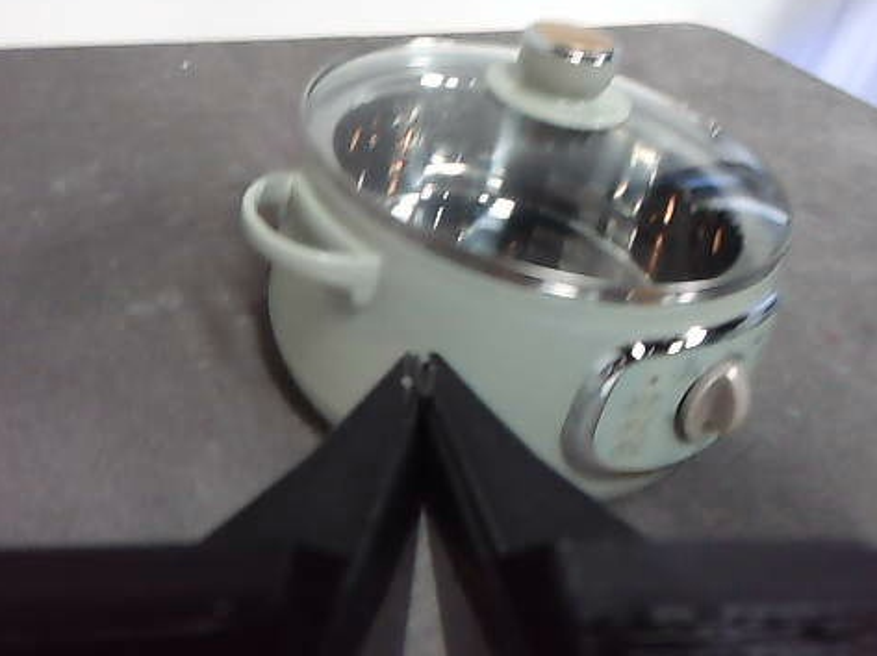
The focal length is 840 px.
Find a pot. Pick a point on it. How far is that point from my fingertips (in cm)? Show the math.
Where the fingertips would meet: pixel (426, 414), depth ≈ 12.3 cm
Pot: pixel (507, 267), depth ≈ 31.6 cm
Forward = object depth - fingertip depth = 31.6 - 12.3 = 19.3 cm
Right of the fingertips ≈ 3.2 cm
Down from the fingertips ≈ -0.9 cm
Total distance = sqrt(forward^2 + right^2 + down^2) = sqrt(19.3^2 + 3.2^2 + (-0.9)^2) = 19.6 cm
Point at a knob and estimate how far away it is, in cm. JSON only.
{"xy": [716, 401], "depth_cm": 35.3}
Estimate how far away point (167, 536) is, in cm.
34.9
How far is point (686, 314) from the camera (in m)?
0.332
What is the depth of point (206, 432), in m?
0.398
